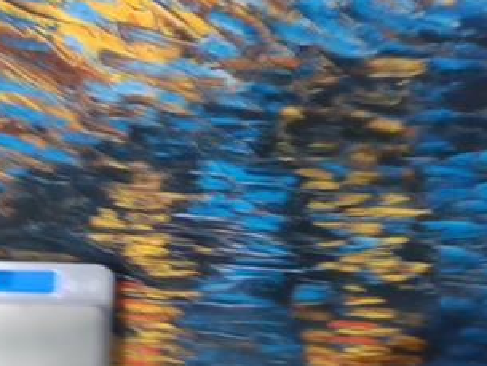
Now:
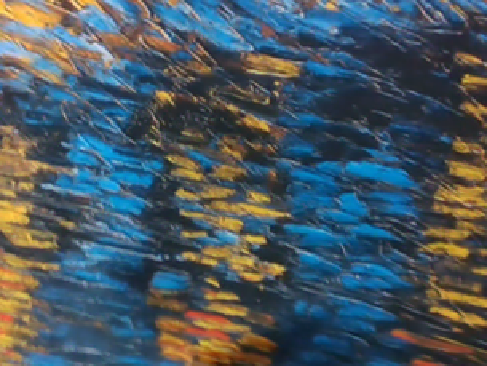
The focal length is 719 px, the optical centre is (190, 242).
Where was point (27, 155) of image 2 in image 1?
[160, 188]
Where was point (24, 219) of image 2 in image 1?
[161, 251]
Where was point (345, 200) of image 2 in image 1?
[483, 189]
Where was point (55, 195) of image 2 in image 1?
[190, 223]
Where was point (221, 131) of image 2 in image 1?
[351, 138]
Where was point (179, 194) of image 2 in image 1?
[313, 205]
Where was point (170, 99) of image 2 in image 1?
[298, 114]
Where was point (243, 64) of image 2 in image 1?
[367, 69]
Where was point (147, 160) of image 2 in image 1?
[280, 177]
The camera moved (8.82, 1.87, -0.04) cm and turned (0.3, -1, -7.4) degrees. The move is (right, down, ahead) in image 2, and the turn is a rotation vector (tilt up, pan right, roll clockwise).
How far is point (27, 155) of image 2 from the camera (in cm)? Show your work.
In image 1: (160, 188)
Lens distortion: small
Without the rotation = (160, 188) rotated by (-0.3, 1, 7.4) degrees = (179, 189)
Shift in x = 179 - 27 = 152 px
Pixels from centre = 179 - 190 = -11 px
Depth = (focal length · move right - pixels from centre · move ahead) / shift = (719 · 8.82 - (-11) · (-0.04)) / 152 = (6341.58 - 0.44) / 152 = 6341.14 / 152 = 41.7 cm
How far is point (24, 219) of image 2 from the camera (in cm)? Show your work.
In image 1: (161, 251)
Lens distortion: small
Without the rotation = (161, 251) rotated by (-0.3, 1, 7.4) degrees = (172, 252)
Shift in x = 172 - 24 = 148 px
Pixels from centre = 172 - 190 = -18 px
Depth = (focal length · move right - pixels from centre · move ahead) / shift = (719 · 8.82 - (-18) · (-0.04)) / 148 = (6341.58 - 0.72) / 148 = 6340.86 / 148 = 42.8 cm
